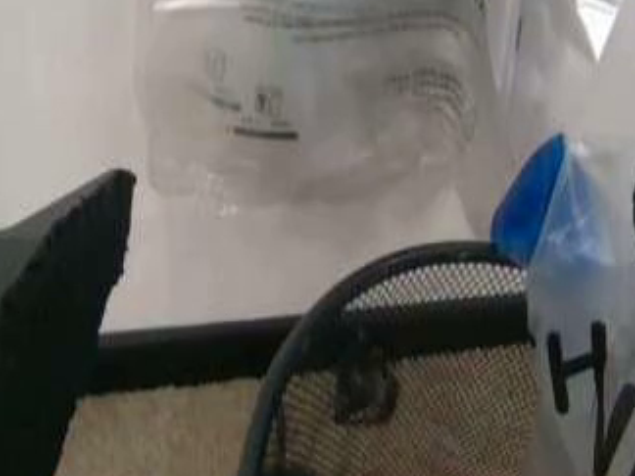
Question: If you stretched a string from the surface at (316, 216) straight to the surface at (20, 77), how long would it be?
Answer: Around 0.231 m

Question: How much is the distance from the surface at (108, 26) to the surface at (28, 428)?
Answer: Around 0.356 m

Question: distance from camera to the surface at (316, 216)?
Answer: Around 0.523 m

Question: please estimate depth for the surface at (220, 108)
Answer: Around 0.371 m

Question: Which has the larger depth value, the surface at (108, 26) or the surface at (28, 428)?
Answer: The surface at (108, 26)

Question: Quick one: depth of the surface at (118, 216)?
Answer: Around 0.118 m

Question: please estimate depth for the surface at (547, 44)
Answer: Around 0.346 m

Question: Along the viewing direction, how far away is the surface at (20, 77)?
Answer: Around 0.414 m

